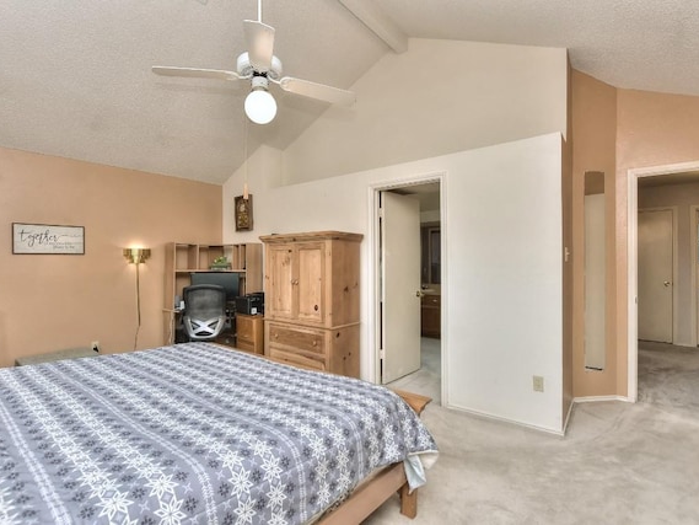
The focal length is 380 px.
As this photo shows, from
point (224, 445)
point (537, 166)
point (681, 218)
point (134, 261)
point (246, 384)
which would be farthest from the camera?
point (681, 218)

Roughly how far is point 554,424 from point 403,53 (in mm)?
3861

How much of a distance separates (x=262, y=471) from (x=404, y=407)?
0.82 metres

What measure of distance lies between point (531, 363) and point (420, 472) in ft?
5.22

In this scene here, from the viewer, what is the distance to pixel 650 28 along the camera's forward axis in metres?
2.49

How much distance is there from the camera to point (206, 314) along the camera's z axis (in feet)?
13.9

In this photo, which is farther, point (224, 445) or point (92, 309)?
point (92, 309)

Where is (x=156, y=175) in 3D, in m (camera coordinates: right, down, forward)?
(-2.44, -1.10, 4.67)

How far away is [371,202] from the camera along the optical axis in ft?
12.7

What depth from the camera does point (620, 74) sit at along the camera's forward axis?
328cm

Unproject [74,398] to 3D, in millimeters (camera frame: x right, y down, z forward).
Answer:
(-1203, 595, 1606)

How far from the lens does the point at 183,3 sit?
2.86 meters

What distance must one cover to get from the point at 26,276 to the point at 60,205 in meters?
0.79

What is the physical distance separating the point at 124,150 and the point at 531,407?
4.72 metres

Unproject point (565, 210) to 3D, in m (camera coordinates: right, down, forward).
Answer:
(1.70, -0.41, 3.01)

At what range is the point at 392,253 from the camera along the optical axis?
411 centimetres

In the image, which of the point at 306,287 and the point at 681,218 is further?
the point at 681,218

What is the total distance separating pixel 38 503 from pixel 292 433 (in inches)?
27.4

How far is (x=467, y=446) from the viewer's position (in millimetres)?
2630

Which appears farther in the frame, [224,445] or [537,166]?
[537,166]

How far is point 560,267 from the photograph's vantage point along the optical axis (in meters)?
2.82

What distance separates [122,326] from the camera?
4382mm

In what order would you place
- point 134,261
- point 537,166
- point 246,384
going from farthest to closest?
1. point 134,261
2. point 537,166
3. point 246,384
